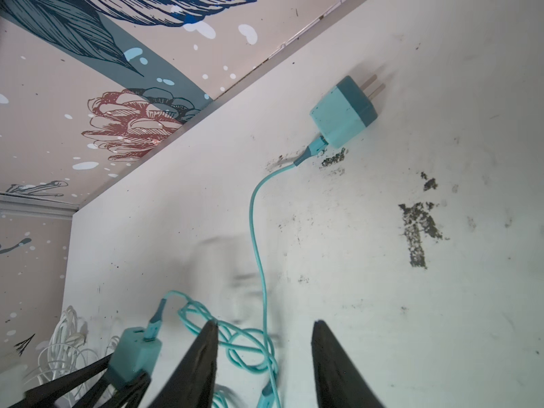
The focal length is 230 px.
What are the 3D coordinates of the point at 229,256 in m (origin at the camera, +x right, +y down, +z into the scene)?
(-0.053, 0.061, 0.284)

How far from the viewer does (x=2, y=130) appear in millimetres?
390

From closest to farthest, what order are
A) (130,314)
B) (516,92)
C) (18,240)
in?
1. (516,92)
2. (130,314)
3. (18,240)

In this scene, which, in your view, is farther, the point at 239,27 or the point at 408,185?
the point at 239,27

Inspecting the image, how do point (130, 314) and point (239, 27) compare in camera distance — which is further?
point (130, 314)

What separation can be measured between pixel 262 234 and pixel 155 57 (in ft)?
0.902

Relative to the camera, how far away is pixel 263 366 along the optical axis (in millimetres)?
234

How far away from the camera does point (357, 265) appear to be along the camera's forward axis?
0.656 feet

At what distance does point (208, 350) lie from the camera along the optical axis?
77mm

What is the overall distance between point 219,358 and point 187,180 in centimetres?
23.5

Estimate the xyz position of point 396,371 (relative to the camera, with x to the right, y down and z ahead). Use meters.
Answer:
(0.092, 0.116, 0.174)

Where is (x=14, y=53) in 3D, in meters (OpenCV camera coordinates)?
(-0.333, -0.182, 0.283)

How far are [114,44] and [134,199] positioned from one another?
25.7cm

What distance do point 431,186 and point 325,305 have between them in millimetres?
126

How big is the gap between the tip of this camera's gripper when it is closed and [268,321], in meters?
0.159

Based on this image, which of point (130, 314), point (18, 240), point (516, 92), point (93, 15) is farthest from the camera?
point (18, 240)

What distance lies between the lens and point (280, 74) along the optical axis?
282 millimetres

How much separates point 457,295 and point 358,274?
0.065 m

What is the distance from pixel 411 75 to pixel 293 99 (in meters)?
0.117

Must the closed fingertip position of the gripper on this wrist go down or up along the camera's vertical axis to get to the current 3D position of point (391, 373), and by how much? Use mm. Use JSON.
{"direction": "down", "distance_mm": 69}

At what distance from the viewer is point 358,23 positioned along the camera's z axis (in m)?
0.232

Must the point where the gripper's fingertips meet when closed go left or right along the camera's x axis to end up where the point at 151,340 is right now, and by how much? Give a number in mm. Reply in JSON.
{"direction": "left", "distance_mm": 120}

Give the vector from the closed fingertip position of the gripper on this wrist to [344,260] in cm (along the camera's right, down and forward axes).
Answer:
(6.8, -0.2, 11.1)

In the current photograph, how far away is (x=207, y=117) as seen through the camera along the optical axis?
1.162 feet

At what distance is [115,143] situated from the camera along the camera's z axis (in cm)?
46.2

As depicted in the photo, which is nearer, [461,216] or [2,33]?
[461,216]

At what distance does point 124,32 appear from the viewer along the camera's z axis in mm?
278
